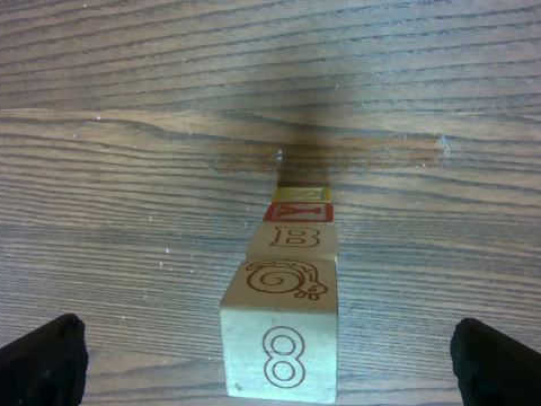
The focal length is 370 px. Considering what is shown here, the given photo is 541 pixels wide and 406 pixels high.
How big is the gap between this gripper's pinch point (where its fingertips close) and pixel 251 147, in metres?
0.128

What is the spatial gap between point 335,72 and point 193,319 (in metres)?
0.175

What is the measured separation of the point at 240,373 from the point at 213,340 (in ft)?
0.520

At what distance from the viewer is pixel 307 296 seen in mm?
94

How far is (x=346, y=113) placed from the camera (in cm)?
19.1

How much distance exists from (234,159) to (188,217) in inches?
1.82

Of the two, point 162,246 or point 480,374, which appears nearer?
point 480,374

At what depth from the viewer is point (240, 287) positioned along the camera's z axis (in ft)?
0.326

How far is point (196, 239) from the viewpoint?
22.5 centimetres

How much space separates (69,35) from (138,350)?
0.666 feet

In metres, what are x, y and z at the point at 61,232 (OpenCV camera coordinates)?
(-0.135, 0.019, 0.238)

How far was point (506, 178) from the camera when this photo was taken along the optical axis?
18.8cm

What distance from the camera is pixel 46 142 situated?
222mm

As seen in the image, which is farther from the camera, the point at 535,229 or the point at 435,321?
the point at 435,321

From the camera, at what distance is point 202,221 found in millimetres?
221

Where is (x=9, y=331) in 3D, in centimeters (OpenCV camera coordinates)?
(-19.0, 9.3, 26.8)

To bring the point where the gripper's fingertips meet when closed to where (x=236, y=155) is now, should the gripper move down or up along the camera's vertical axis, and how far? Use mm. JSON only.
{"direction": "up", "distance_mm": 61}

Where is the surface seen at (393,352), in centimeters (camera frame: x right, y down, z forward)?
(7.7, 9.3, 22.6)

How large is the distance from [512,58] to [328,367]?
17.2cm

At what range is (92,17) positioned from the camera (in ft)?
0.647

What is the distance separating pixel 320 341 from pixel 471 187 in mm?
147

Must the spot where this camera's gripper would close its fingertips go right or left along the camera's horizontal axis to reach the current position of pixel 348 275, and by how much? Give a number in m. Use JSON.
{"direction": "right", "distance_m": 0.045}

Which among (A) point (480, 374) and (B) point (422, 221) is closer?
(A) point (480, 374)

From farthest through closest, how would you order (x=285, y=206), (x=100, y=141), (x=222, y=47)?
(x=100, y=141) > (x=222, y=47) > (x=285, y=206)

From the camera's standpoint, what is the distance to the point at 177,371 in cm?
25.5

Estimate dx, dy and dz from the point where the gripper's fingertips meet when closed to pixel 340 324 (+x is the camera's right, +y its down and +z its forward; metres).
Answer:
(0.042, 0.041, 0.131)

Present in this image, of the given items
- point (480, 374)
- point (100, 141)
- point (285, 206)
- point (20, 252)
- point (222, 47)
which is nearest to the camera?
point (480, 374)
